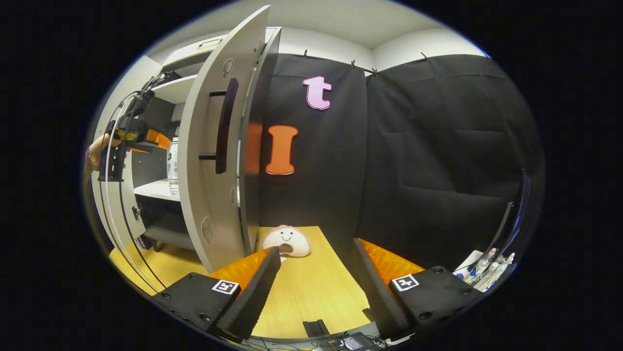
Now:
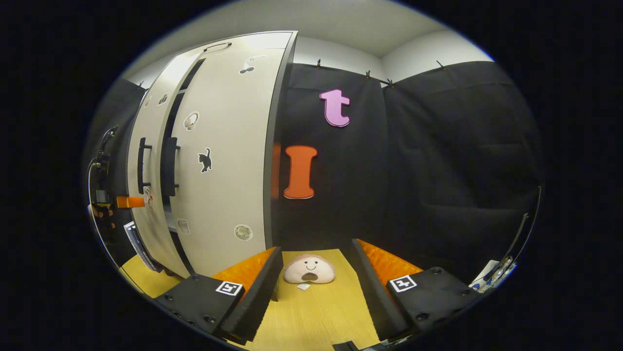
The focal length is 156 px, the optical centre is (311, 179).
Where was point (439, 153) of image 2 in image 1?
[418, 137]
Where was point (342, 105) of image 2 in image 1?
[324, 90]
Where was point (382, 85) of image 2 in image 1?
[366, 73]
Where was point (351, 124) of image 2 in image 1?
[331, 107]
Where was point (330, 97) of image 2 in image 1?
[313, 83]
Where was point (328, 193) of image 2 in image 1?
[307, 170]
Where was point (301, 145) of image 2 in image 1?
[283, 125]
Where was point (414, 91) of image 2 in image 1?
[396, 80]
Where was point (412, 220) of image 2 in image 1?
[390, 201]
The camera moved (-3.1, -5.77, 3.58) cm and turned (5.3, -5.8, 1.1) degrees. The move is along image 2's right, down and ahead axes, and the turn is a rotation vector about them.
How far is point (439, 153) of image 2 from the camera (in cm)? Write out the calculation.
Match in image 1: (418, 137)
Lens distortion: too large to triangulate
Depth by eye ≈ 63.8 cm
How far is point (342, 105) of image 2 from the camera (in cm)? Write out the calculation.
Match in image 1: (324, 90)
Lens distortion: too large to triangulate
Depth by eye ≈ 90.5 cm
